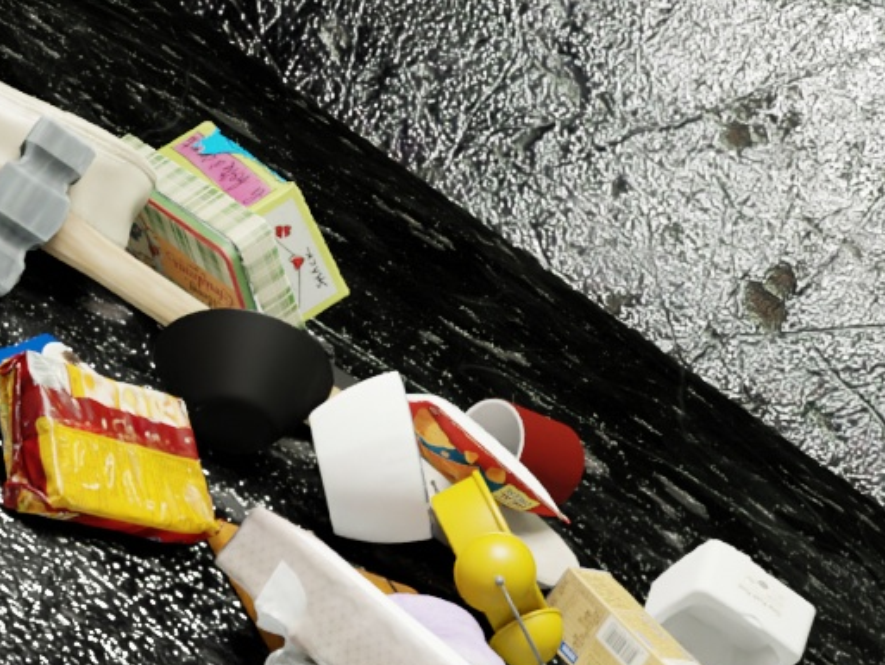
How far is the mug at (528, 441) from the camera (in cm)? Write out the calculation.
Edge pixels: (477, 402), (571, 496)
Physical span: about 10.7 cm
Span in pixels = sqrt((571 - 477)^2 + (496 - 402)^2) = 133 px
Focal length: about 1580 px
Distance = focal length * physical span / span in pixels = 1580 * 10.7 / 133 = 127.1 cm
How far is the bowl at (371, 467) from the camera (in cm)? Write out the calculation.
Edge pixels: (359, 381), (396, 544)
Physical span: about 11.1 cm
Span in pixels = sqrt((396 - 359)^2 + (544 - 381)^2) = 167 px
Distance = focal length * physical span / span in pixels = 1580 * 11.1 / 167 = 105.0 cm
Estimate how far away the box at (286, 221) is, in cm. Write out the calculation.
Edge pixels: (194, 125), (340, 300)
Physical span: about 19.8 cm
Span in pixels = sqrt((340 - 194)^2 + (300 - 125)^2) = 228 px
Distance = focal length * physical span / span in pixels = 1580 * 19.8 / 228 = 137.2 cm
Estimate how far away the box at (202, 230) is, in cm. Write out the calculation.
Edge pixels: (129, 136), (299, 324)
Physical span: about 19.8 cm
Span in pixels = sqrt((299 - 129)^2 + (324 - 136)^2) = 253 px
Distance = focal length * physical span / span in pixels = 1580 * 19.8 / 253 = 123.7 cm
